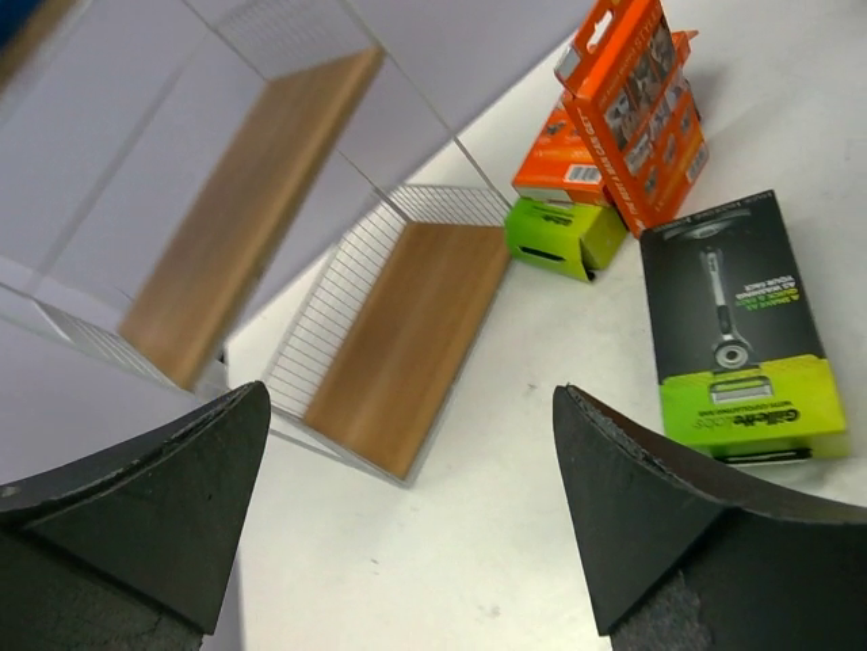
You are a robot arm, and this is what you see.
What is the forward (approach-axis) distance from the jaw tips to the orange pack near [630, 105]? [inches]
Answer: 11.4
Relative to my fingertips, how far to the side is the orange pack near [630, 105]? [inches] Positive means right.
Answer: 5.7
